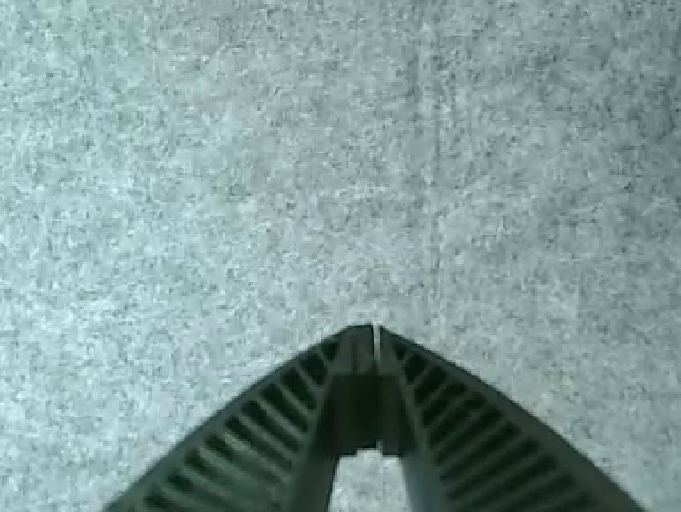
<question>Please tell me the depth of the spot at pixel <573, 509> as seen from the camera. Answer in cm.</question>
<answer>About 8.4 cm.</answer>
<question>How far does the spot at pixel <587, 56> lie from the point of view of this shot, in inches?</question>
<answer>About 9.4 in.</answer>
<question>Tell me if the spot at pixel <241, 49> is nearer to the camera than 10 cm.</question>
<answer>No.</answer>
